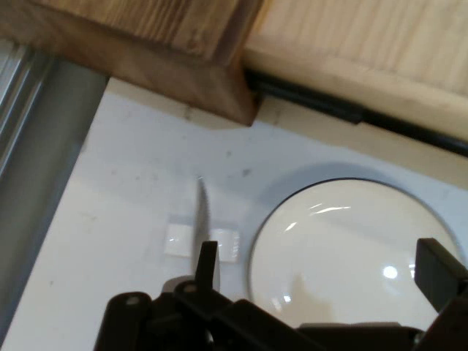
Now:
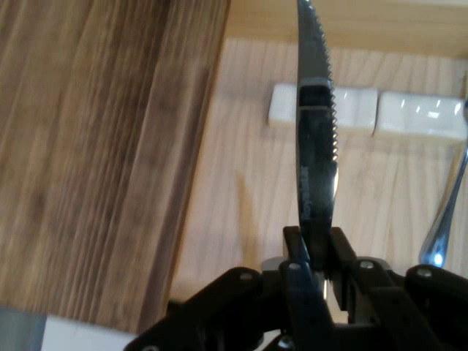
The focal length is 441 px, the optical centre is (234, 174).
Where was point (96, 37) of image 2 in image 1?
out of view
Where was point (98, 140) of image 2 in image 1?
out of view
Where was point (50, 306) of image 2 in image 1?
[129, 23]
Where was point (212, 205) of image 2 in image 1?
[289, 14]
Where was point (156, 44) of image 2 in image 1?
out of view
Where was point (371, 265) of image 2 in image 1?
on the gripper
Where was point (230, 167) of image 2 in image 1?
out of view
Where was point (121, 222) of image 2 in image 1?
out of view
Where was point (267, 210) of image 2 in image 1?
[344, 27]
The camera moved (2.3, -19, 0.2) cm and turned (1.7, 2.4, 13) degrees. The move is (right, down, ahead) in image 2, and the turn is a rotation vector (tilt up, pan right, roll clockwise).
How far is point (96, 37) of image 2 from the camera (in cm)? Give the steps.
Same point in image 1: out of view, so can't triangulate
Estimated depth ≈ 40.2 cm
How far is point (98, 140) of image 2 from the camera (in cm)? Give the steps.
Same point in image 1: out of view, so can't triangulate
Estimated depth ≈ 37.8 cm
